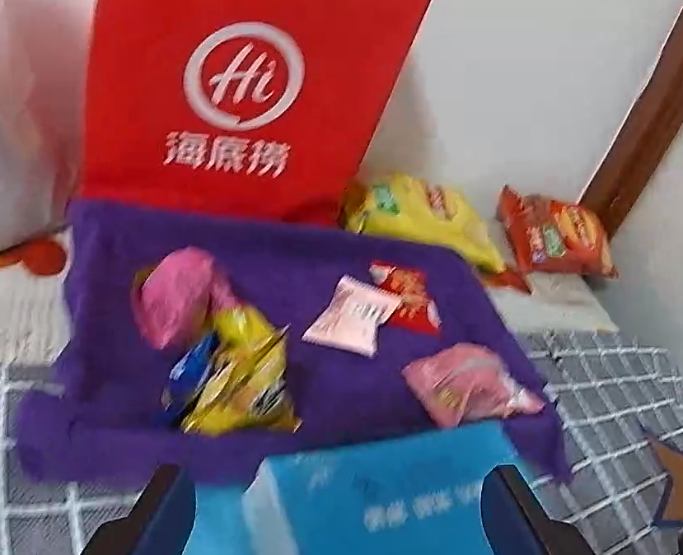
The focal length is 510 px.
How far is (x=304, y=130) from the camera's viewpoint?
1.260 feet

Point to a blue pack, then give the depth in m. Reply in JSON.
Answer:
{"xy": [381, 511], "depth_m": 0.222}

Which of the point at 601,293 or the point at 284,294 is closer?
the point at 284,294

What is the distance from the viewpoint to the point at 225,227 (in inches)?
15.85

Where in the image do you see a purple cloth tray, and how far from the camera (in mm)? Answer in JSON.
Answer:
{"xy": [117, 437], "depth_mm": 227}

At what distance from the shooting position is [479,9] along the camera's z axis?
1.576 ft

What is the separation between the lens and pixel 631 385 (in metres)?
0.480

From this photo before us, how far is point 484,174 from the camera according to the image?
63.9 centimetres

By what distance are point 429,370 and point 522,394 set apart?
0.247ft

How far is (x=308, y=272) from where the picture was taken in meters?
0.430

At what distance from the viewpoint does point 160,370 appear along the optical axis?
30.2 centimetres

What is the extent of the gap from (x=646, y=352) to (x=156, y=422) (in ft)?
1.865

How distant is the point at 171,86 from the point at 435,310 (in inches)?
11.28

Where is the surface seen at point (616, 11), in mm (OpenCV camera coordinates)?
(350, -356, 521)

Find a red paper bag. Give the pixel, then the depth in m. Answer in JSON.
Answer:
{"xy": [249, 75], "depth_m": 0.342}

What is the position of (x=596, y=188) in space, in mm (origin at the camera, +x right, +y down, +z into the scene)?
(392, -148, 710)

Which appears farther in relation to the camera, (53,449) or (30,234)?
(30,234)

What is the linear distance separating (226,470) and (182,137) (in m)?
0.243

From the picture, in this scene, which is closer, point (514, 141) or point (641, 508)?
point (641, 508)

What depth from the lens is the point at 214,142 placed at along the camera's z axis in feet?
1.217
